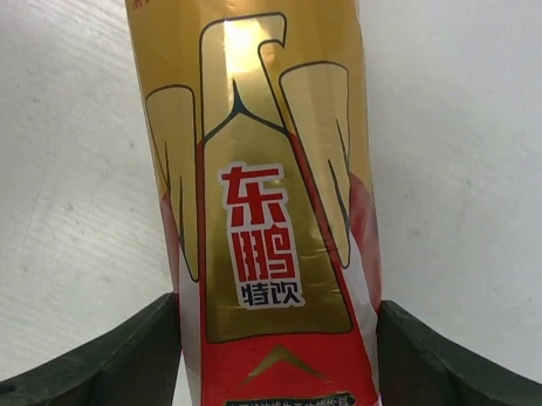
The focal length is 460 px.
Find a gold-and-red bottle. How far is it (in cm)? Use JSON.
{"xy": [249, 54], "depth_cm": 10.1}
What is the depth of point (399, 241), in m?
0.190
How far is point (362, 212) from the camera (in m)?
0.116
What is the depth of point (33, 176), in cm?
16.9
